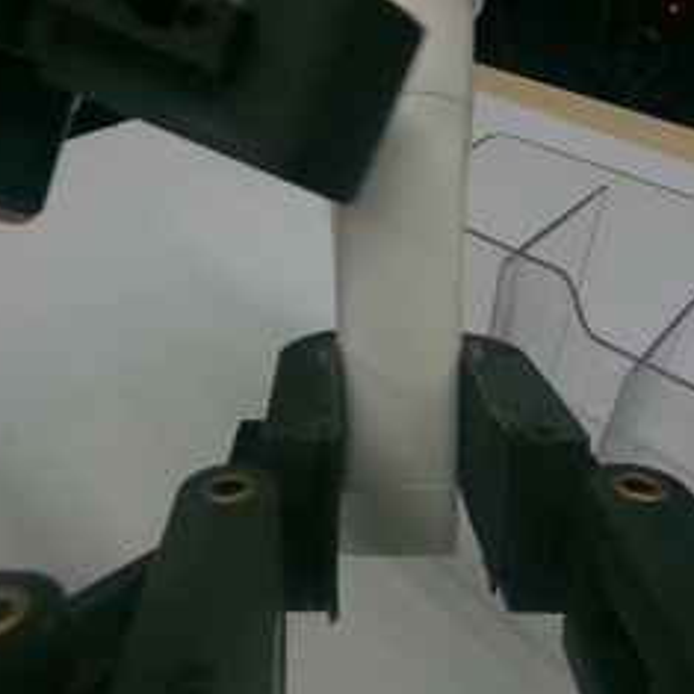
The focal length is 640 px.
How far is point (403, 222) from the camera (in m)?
0.083
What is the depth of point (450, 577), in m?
0.211
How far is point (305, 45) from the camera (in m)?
0.071
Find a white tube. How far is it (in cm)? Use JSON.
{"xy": [400, 225], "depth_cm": 8.3}
